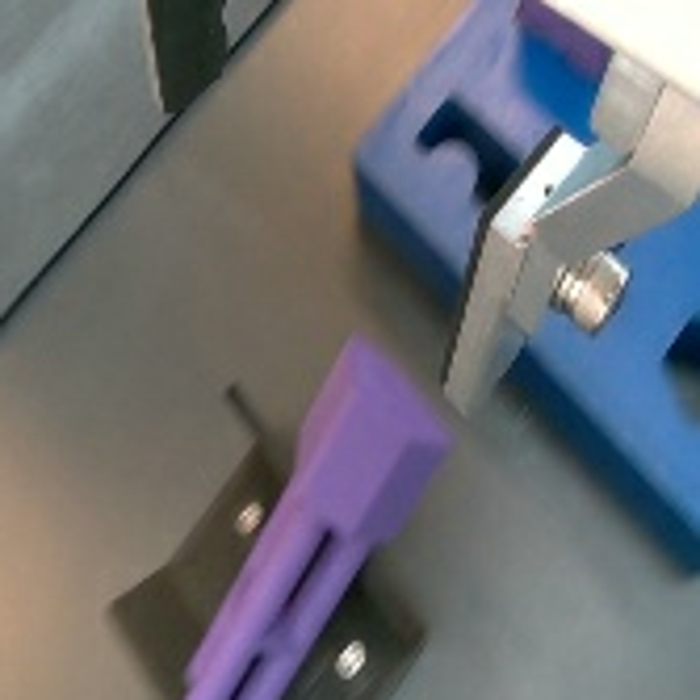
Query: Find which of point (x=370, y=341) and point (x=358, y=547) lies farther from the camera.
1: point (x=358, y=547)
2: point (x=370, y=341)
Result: 2
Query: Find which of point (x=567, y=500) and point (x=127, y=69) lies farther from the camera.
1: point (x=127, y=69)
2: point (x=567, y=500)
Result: 1
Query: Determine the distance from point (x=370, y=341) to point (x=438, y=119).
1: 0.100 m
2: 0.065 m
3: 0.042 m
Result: 1
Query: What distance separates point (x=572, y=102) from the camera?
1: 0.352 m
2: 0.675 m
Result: 1
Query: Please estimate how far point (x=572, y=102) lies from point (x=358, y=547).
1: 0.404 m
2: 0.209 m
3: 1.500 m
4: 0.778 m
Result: 2
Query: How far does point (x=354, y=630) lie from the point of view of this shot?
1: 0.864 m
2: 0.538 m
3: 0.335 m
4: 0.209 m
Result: 3
